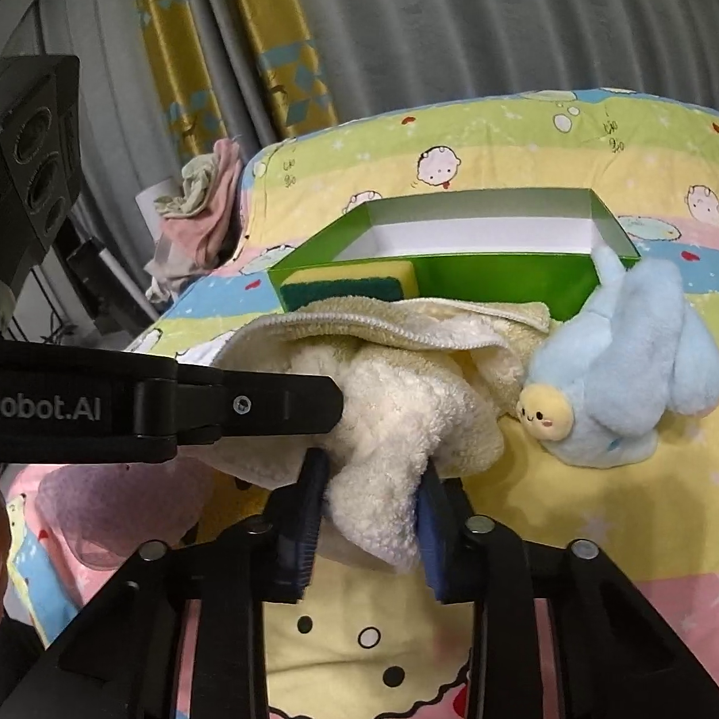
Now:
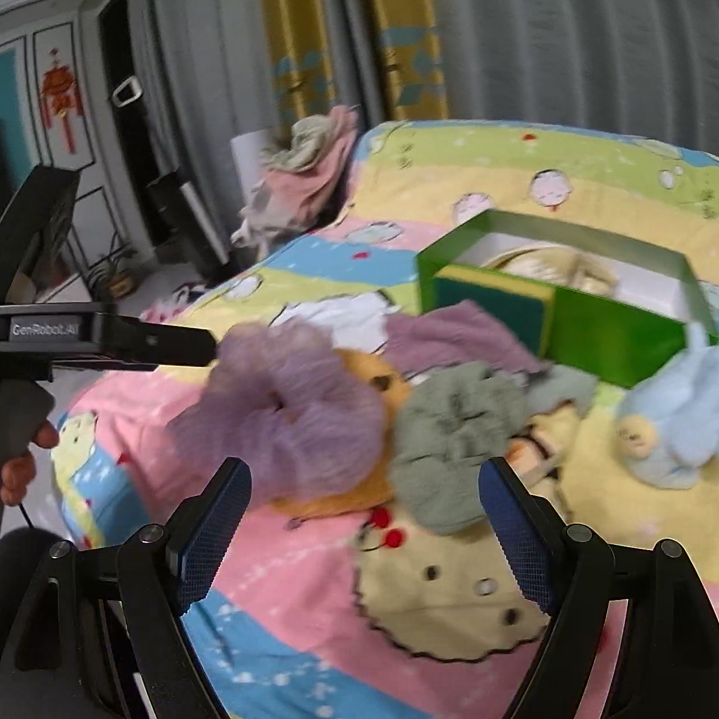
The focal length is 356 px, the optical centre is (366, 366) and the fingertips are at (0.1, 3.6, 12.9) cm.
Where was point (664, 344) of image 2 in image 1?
[574, 288]
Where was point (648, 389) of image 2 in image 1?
[548, 347]
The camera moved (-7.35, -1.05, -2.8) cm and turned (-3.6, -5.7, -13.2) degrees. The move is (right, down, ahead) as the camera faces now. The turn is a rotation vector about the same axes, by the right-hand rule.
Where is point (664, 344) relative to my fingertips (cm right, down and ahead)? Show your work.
Same point in image 1: (574, 288)
Lens distortion: too large to triangulate
Estimated depth: about 19.3 cm
Right of the camera: about 22.0 cm
Down from the camera: about -1.7 cm
From the fingertips = (right, down, depth) - fingertips = (22.0, -1.7, 19.3) - (0.1, 3.6, 12.9) = (21.9, -5.3, 6.4) cm
Would the fingertips close on that exact spot? no
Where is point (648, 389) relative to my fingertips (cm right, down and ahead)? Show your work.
Same point in image 1: (548, 347)
Lens distortion: too large to triangulate
Estimated depth: about 16.6 cm
Right of the camera: about 17.2 cm
Down from the camera: about 1.4 cm
From the fingertips = (right, down, depth) - fingertips = (17.2, 1.4, 16.6) - (0.1, 3.6, 12.9) = (17.1, -2.2, 3.7) cm
Would the fingertips close on that exact spot? no
